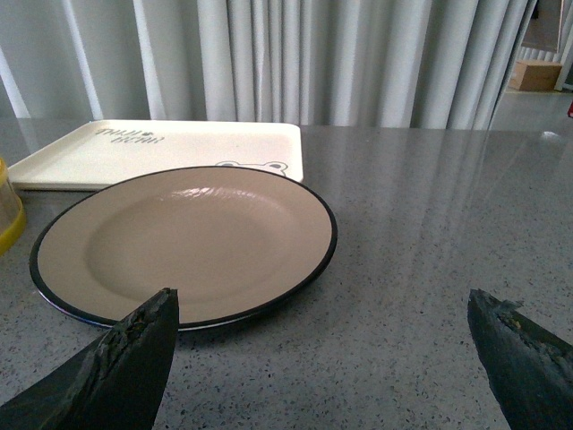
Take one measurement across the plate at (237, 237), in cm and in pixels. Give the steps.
Actual size: about 21.1 cm
Edges: (30, 268), (336, 230)
Size in the image = sqrt((336 - 30)^2 + (268 - 230)^2) = 308 px
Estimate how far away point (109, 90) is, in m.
0.675
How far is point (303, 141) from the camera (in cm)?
61.8
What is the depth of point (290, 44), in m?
0.621
